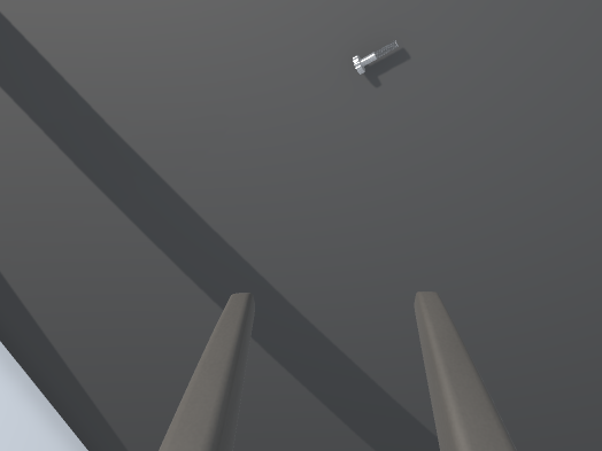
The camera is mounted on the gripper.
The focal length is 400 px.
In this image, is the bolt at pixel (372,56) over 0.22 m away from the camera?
yes
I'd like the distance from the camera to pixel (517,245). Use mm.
384
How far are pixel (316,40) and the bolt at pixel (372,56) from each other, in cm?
5
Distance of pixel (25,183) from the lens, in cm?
49
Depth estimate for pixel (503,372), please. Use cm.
47
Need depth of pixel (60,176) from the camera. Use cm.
47
